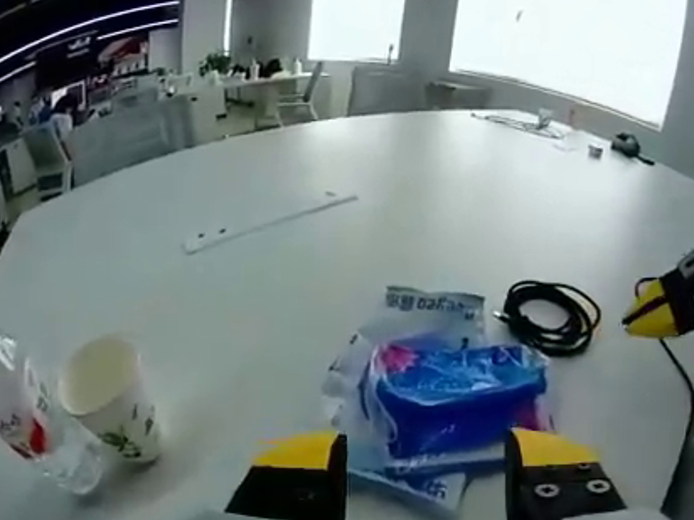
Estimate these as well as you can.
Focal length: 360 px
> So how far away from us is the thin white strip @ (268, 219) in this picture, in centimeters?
Approximately 53.3 cm.
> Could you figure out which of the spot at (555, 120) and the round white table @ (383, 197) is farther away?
The spot at (555, 120).
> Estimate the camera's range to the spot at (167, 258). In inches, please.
Approximately 17.9 in.
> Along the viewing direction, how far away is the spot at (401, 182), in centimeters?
Approximately 66.3 cm.
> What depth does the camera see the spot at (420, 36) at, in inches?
Approximately 106.7 in.
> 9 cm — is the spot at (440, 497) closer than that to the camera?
Nope.
